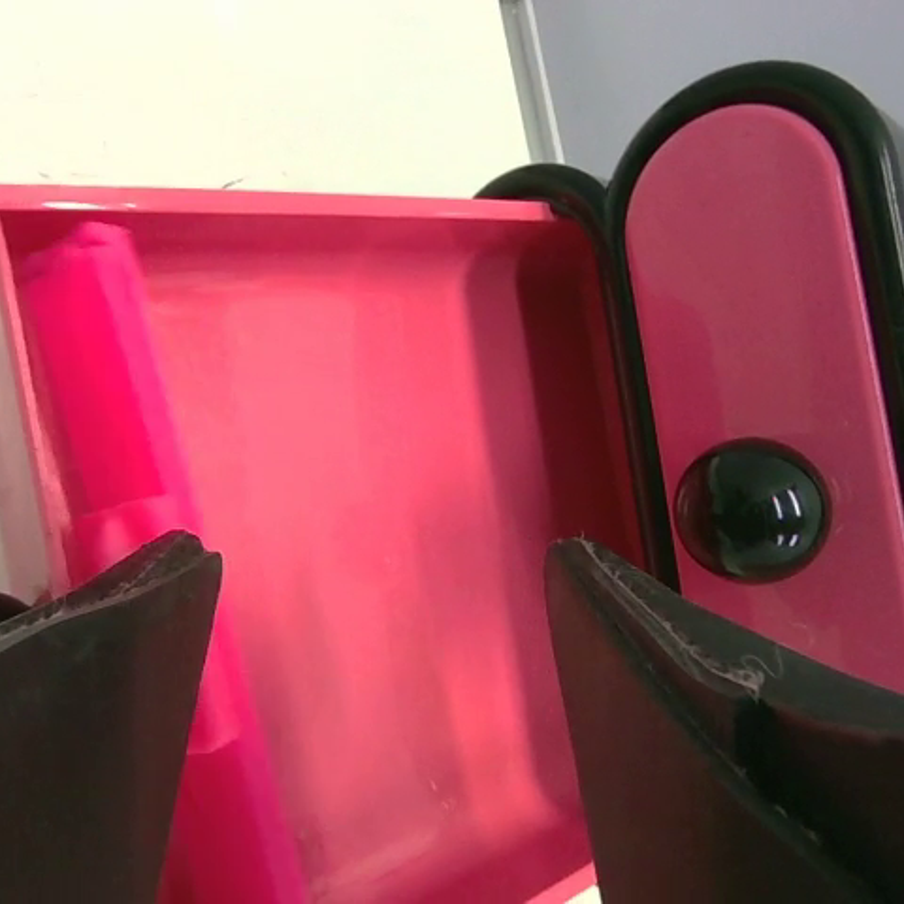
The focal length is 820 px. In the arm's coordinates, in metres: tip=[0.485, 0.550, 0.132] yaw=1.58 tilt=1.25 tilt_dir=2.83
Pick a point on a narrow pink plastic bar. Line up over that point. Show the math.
Narrow pink plastic bar: at (80, 281)
Where the gripper would land: (101, 588)
Gap right in the picture: about -0.047 m
Gap up in the picture: about 0.048 m
Picture right, in the arm's axes = (cos(yaw), sin(yaw)) = (cos(1.58), sin(1.58)) = (-0.009, 1.000)
Picture up, in the arm's axes = (-sin(yaw), cos(yaw)) = (-1.000, -0.009)
Move = gap right * picture right + gap up * picture up = -0.047 * (-0.009, 1.000) + 0.048 * (-1.000, -0.009) = (-0.048, -0.047) m
Goal = tip + move = (0.485, 0.550) + (-0.048, -0.047) = (0.437, 0.503) m
Length of the move = sqrt((-0.048)^2 + (-0.047)^2) = 0.067 m
Already lined up (within 0.02 m)? 0.067 >= 0.02, so no
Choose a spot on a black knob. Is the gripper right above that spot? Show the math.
Black knob: at (750, 500)
Where the gripper would land: (101, 588)
Gap right in the picture: about 0.063 m
Gap up in the picture: about 0.011 m
Picture right, in the arm's axes = (cos(yaw), sin(yaw)) = (cos(1.58), sin(1.58)) = (-0.009, 1.000)
Picture up, in the arm's axes = (-sin(yaw), cos(yaw)) = (-1.000, -0.009)
Move = gap right * picture right + gap up * picture up = 0.063 * (-0.009, 1.000) + 0.011 * (-1.000, -0.009) = (-0.012, 0.063) m
Goal = tip + move = (0.485, 0.550) + (-0.012, 0.063) = (0.473, 0.613) m
Length of the move = sqrt((-0.012)^2 + 0.063^2) = 0.064 m
Lined up (within 0.02 m)? 0.064 >= 0.02, so no
